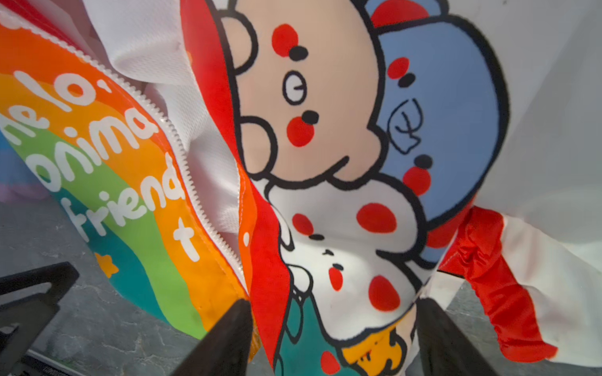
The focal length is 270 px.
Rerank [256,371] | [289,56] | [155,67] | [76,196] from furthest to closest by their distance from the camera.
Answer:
[256,371] → [76,196] → [155,67] → [289,56]

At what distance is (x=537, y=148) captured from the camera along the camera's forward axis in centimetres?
12.5

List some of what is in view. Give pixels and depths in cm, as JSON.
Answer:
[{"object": "white zipper", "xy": [180, 147], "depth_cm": 19.9}, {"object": "red cuff", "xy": [497, 282], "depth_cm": 12.7}]

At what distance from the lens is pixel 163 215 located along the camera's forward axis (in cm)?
21.9

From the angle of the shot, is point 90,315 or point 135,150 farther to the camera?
point 90,315

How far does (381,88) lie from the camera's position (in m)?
0.11

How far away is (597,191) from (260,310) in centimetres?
19.6

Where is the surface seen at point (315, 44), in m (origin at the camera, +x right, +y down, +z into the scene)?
(0.007, -0.058, 0.110)

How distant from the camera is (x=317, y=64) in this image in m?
0.11

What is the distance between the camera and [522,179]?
132mm

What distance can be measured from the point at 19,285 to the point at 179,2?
8.35 inches

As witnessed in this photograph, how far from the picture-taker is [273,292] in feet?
0.53

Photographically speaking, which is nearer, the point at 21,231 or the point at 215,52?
the point at 215,52

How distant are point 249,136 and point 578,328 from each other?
0.574 feet

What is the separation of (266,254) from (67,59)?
0.16 metres

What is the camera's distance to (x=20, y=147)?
0.21 meters

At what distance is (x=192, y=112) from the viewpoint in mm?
190

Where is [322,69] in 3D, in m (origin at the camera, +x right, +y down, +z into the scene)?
(0.010, -0.048, 0.111)
